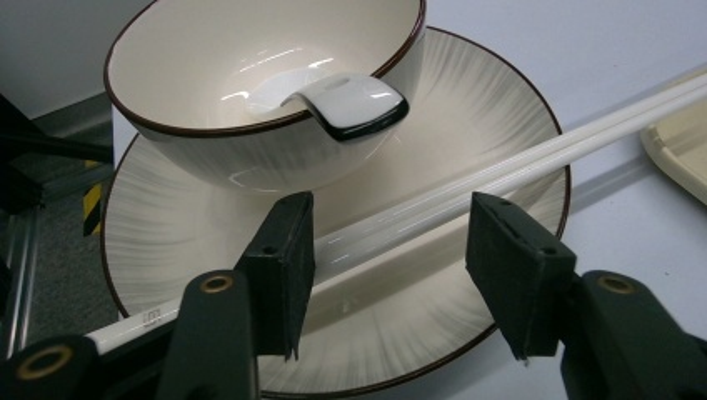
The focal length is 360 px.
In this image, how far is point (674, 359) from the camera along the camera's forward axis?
49 mm

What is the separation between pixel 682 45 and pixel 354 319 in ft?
0.741

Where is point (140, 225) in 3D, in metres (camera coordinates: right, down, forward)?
(-0.090, 0.011, 0.152)

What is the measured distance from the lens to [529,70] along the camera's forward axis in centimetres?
19.9

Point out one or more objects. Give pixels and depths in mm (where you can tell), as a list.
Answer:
- white chopsticks (517, 159): 120 mm
- plate (501, 84): 162 mm
- bowl (192, 125)

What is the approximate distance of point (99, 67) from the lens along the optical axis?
1088mm

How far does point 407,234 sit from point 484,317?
3.5 centimetres

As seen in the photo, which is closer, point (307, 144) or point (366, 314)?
point (307, 144)

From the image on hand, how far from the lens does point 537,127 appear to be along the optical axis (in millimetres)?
144

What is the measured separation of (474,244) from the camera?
0.302 feet

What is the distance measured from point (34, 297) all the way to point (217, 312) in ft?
4.266

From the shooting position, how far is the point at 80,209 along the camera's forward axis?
1.165m

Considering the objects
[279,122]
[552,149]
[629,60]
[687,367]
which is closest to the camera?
[687,367]

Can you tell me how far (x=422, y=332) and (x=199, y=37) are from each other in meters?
0.150

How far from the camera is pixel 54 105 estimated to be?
1089mm

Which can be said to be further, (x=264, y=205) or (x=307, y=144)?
(x=264, y=205)

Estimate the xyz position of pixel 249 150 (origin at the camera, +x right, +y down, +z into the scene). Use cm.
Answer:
(-3.0, -1.4, 10.4)

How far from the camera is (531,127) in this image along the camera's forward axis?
14.7 cm
